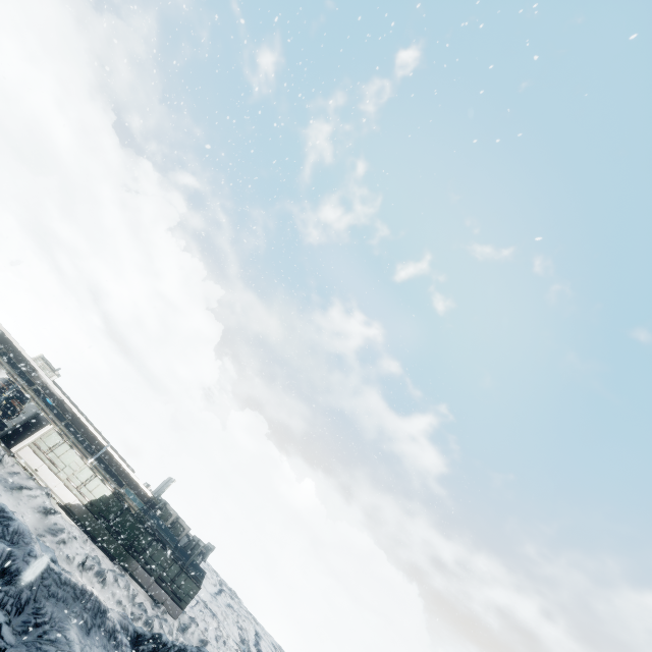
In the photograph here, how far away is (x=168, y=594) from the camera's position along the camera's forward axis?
1042 inches

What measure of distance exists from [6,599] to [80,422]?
21101 millimetres

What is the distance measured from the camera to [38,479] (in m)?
23.9

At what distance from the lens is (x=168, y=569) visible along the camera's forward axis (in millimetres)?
26891

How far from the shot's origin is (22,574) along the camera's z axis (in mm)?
11180

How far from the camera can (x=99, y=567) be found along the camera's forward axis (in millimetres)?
21469

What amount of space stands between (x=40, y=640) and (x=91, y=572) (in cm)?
1338

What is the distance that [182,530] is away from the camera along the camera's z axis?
29.9 m

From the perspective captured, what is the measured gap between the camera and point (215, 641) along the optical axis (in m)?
32.2

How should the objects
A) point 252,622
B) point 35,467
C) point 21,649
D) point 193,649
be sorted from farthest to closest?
point 252,622 → point 35,467 → point 193,649 → point 21,649

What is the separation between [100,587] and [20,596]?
43.2 ft

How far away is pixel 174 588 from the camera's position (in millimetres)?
26812

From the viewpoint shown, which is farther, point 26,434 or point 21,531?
point 26,434

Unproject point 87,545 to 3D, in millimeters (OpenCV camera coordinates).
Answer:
(-17072, 15689, 23297)

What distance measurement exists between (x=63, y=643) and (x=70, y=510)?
1745 centimetres

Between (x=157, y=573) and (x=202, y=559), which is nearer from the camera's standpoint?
(x=157, y=573)

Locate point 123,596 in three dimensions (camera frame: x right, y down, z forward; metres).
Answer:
(-13.68, 18.29, 22.05)

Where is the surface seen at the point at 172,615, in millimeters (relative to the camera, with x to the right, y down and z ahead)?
(-12346, 23338, 26250)

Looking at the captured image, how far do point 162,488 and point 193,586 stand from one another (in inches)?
394

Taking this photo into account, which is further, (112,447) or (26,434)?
(112,447)

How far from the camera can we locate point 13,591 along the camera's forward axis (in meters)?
10.7

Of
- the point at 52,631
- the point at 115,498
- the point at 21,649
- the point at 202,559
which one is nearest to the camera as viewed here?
the point at 21,649

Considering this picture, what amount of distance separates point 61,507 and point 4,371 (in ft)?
36.5
